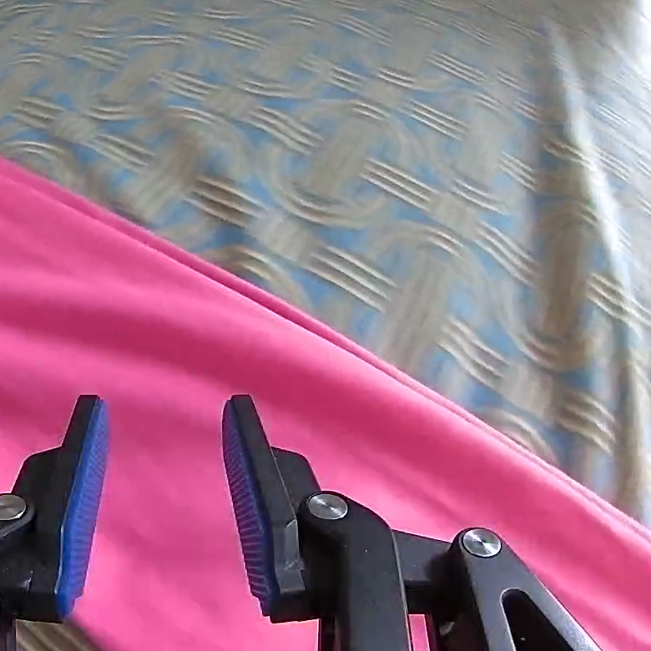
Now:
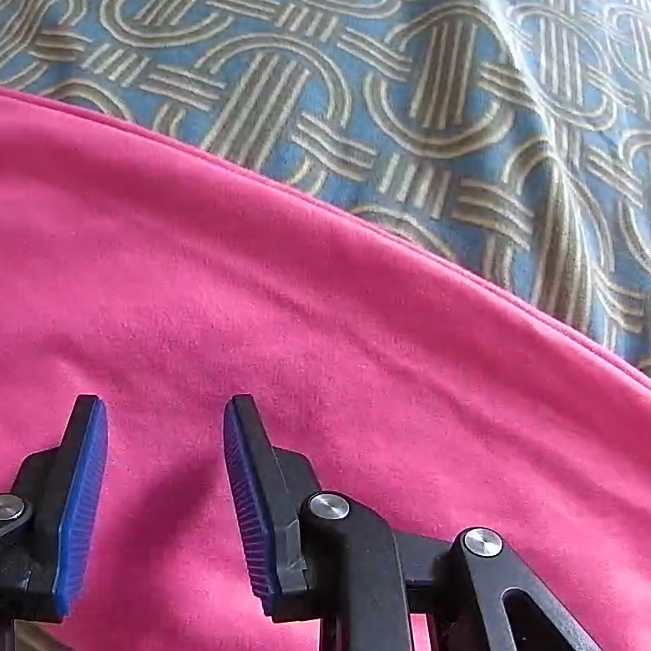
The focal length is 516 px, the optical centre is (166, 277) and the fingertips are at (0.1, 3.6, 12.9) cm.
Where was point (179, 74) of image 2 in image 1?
[351, 263]
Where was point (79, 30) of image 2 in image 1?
[248, 189]
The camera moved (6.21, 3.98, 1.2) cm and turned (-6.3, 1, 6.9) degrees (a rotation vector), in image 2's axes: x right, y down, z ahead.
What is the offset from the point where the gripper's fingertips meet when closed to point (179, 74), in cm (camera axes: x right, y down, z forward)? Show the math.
Same point in image 1: (351, 263)
Lens distortion: small
Without the rotation = (351, 263) rotated by (6.3, -1, -6.9) degrees = (337, 184)
Parallax in x = 337 - 179 = 158 px
Pixels from centre = 337 - 166 = 171 px
Depth = (focal length * move right - pixels from centre * move ahead) / parallax = (516 * 6.21 - 171 * 1.2) / 158 = (3204.36 - 205.2) / 158 = 2999.16 / 158 = 19.0 cm
Right of the camera ≈ 0.5 cm
Down from the camera ≈ -7.9 cm
Offset = (right, down, depth) - fingertips = (0.5, -7.9, 19.0) - (0.1, 3.6, 12.9) = (0.4, -11.5, 6.1) cm
Between the fingers? no
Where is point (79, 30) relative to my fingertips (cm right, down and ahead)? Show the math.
Same point in image 1: (248, 189)
Lens distortion: large, but it has little effect on this depth
Without the rotation = (248, 189) rotated by (6.3, -1, -6.9) degrees = (226, 121)
Parallax in x = 226 - 79 = 147 px
Pixels from centre = 226 - 166 = 60 px
Depth = (focal length * move right - pixels from centre * move ahead) / parallax = (516 * 6.21 - 60 * 1.2) / 147 = (3204.36 - 72) / 147 = 3132.36 / 147 = 21.3 cm
Right of the camera ≈ -4.0 cm
Down from the camera ≈ -11.2 cm
Offset = (right, down, depth) - fingertips = (-4.0, -11.2, 21.3) - (0.1, 3.6, 12.9) = (-4.1, -14.8, 8.4) cm
Between the fingers? no
